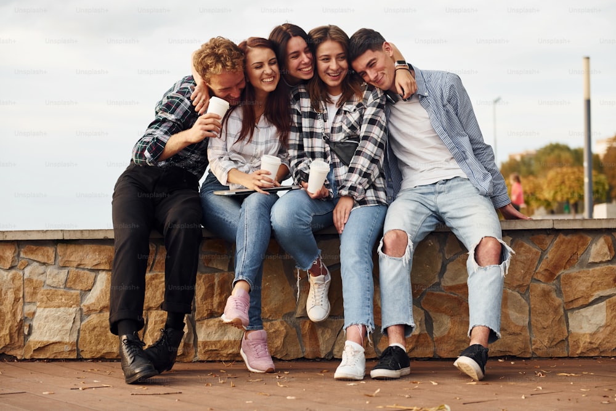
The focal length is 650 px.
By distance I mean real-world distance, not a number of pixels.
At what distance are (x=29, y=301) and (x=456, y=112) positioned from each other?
282cm

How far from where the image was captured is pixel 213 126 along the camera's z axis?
11.3 feet

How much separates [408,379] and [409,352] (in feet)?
2.27

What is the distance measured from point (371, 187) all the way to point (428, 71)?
2.85 ft

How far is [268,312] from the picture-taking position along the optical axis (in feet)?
12.6

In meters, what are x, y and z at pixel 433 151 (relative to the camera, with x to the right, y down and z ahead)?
(0.73, -0.31, 3.75)

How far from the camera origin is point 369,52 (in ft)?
12.2

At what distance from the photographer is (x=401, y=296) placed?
3.27 m

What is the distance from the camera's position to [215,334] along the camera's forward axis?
152 inches

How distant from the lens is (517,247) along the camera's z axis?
12.5 ft

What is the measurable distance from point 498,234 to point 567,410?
3.49 feet

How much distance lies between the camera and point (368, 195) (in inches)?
140

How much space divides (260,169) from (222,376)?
3.72ft

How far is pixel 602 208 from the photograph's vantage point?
20.6m

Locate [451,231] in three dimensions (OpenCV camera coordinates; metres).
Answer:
(0.84, 0.15, 3.75)

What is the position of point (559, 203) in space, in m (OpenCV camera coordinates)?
(18.30, -0.18, 46.97)

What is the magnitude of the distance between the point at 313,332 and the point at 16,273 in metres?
1.86

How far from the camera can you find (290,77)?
3.88 m
